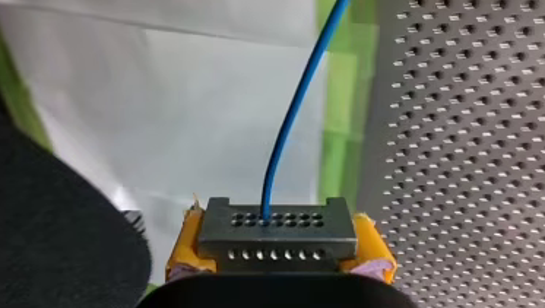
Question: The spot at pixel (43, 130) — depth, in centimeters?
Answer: 59.4 centimeters, roughly.

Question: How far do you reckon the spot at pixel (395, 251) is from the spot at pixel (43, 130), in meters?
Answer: About 0.480 meters apart.

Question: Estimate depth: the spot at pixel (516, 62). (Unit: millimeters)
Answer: 356 millimeters, roughly.

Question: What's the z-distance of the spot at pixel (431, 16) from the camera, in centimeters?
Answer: The spot at pixel (431, 16) sits about 35.9 centimeters away.

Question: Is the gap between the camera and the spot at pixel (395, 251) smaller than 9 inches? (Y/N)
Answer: N

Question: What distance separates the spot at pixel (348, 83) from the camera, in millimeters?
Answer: Roughly 410 millimeters from the viewpoint.

